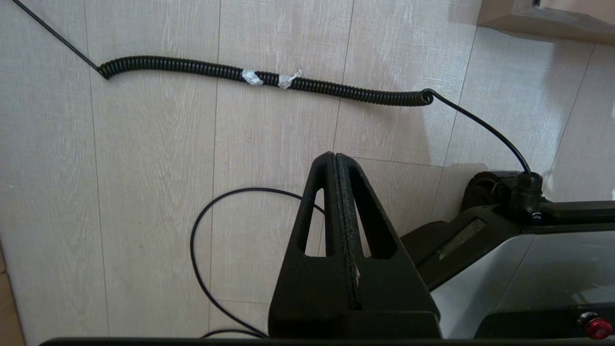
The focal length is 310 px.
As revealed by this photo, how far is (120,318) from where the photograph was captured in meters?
0.625

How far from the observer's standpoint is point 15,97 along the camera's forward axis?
0.509 metres

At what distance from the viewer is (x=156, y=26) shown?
490mm

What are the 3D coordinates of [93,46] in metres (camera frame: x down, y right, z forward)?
(-0.208, -0.342, 0.493)

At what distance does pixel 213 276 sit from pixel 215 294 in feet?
0.130

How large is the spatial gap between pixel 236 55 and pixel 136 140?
0.225m

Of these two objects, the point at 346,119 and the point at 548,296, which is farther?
the point at 346,119

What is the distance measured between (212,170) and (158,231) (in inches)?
6.28

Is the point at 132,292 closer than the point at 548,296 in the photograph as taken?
No

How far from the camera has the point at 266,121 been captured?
0.534 m

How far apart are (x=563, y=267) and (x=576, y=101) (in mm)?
341

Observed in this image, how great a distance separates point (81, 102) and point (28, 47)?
107 millimetres

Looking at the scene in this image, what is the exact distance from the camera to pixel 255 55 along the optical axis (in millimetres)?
506

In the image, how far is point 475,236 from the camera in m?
0.378

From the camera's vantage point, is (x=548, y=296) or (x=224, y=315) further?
(x=224, y=315)

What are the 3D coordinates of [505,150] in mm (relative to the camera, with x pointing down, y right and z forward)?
(-48, 355, 558)

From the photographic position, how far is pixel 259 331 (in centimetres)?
63.6

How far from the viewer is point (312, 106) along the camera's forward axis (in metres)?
0.530

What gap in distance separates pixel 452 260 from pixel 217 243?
0.406m

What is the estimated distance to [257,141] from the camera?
54.2 centimetres

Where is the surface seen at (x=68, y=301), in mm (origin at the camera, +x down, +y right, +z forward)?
(247, -475, 613)
